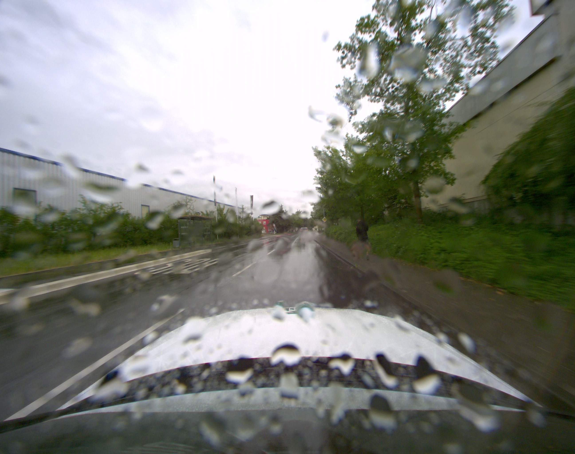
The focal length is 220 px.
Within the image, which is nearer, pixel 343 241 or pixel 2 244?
pixel 2 244

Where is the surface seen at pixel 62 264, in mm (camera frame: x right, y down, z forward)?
(-9435, 1583, 8842)

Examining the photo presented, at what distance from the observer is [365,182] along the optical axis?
16340 millimetres

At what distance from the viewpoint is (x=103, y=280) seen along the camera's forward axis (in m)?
7.23

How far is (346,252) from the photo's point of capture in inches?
470

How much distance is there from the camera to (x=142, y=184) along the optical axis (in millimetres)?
20110

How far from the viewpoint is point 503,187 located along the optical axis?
643cm

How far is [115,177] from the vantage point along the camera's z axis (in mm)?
17469

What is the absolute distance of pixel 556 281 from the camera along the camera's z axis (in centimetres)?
360

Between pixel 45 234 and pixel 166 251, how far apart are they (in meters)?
5.59

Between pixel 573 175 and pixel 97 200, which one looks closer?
pixel 573 175

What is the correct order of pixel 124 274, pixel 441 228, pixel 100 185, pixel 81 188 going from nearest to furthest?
1. pixel 124 274
2. pixel 441 228
3. pixel 81 188
4. pixel 100 185

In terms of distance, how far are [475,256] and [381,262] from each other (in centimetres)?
299

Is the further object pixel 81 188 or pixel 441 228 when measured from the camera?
pixel 81 188

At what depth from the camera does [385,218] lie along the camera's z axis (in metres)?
20.9

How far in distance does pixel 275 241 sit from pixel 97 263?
5767 centimetres

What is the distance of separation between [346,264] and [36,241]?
47.1 ft

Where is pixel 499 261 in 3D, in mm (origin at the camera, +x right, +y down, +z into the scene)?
(4450, 763, 4607)

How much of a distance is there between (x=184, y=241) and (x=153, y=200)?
20.8 ft

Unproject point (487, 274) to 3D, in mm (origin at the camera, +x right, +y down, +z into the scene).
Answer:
(4198, 1037, 4607)

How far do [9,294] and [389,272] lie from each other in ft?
31.8

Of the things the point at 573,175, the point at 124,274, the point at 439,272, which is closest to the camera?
the point at 573,175

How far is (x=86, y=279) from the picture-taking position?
6.81m
